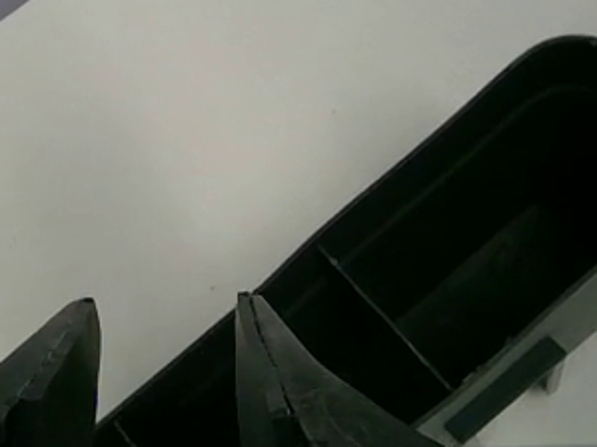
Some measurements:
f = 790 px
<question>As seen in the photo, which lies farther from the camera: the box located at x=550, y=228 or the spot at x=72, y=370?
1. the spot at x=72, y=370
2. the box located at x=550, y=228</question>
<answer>2</answer>
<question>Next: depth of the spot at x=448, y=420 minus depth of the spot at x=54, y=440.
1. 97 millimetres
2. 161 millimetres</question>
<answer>1</answer>
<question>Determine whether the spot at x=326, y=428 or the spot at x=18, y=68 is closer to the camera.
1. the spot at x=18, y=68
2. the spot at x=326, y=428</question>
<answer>2</answer>
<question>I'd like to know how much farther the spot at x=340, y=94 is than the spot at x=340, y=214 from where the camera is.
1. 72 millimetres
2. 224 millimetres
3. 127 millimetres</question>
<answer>3</answer>
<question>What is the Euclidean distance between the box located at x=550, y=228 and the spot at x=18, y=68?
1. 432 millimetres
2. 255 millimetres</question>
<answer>2</answer>
